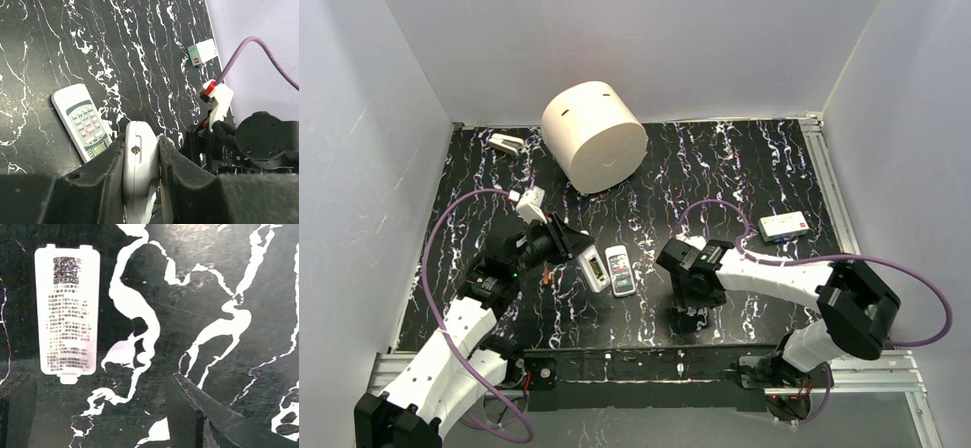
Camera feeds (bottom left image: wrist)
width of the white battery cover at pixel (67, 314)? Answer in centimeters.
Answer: 2.5 cm, roughly.
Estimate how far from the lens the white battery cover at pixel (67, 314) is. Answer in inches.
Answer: Somewhere near 5.9 in.
